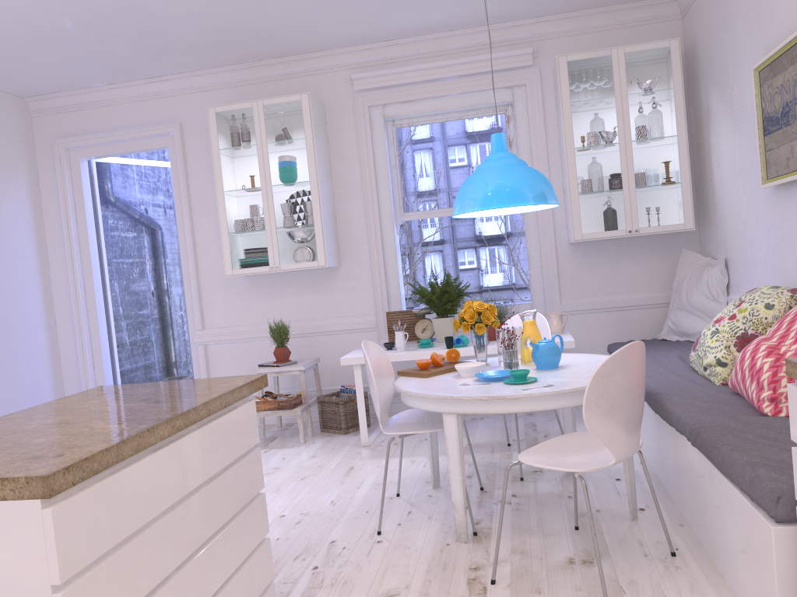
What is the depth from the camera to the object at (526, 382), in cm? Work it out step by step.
Edge pixels: (503, 382), (537, 379)
True size across the line of sight ≈ 14.7 cm
Size in pixels = √((537 − 503)² + (382 − 379)²) = 34 px
Focal length ≈ 690 px
Distance from the camera = focal length × true size ÷ size in pixels = 690 × 14.7 ÷ 34 = 298.3 cm
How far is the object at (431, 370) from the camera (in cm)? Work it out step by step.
Edge pixels: (397, 374), (454, 366)
True size across the line of sight ≈ 29.6 cm
Size in pixels = √((454 − 397)² + (374 − 366)²) = 58 px
Distance from the camera = focal length × true size ÷ size in pixels = 690 × 29.6 ÷ 58 = 352.1 cm
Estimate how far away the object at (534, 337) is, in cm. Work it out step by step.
Edge pixels: (529, 310), (531, 362)
True size across the line of sight ≈ 26.1 cm
Size in pixels = √((531 − 529)² + (362 − 310)²) = 52 px
Distance from the camera = focal length × true size ÷ size in pixels = 690 × 26.1 ÷ 52 = 346.3 cm
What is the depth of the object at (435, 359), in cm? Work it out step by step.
Edge pixels: (416, 363), (460, 353)
True size across the line of sight ≈ 22.9 cm
Size in pixels = √((460 − 416)² + (363 − 353)²) = 45 px
Distance from the camera = focal length × true size ÷ size in pixels = 690 × 22.9 ÷ 45 = 351.1 cm
